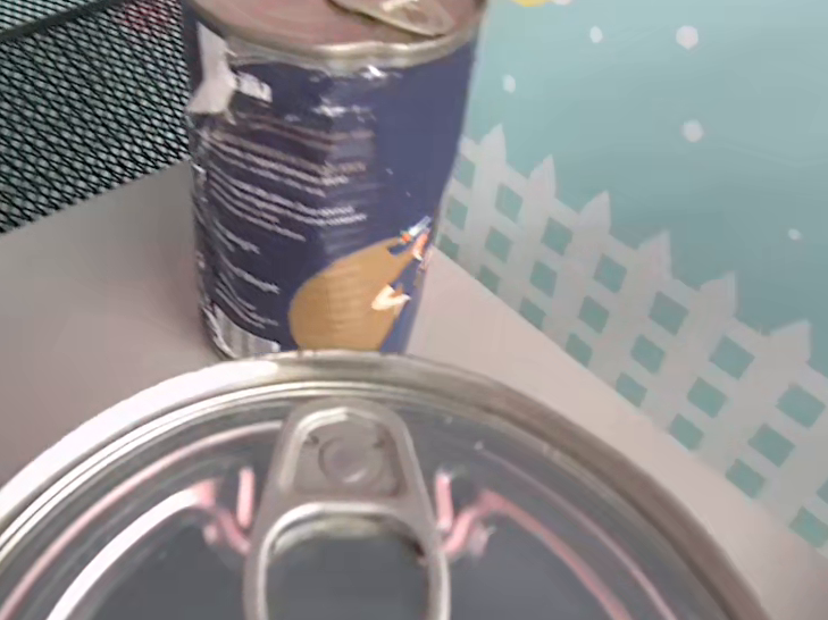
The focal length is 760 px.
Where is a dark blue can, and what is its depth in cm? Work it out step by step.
Position in the image: (336, 5)
Edges: (191, 134), (463, 125)
Size in pixels = √((463 − 191)² + (134 − 125)²) = 272 px
True size ≈ 6.5 cm
Distance = focal length × true size / size in pixels = 760 × 6.5 / 272 = 18.2 cm
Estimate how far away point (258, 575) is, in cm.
7.4
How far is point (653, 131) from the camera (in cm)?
60.0
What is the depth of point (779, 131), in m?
0.53
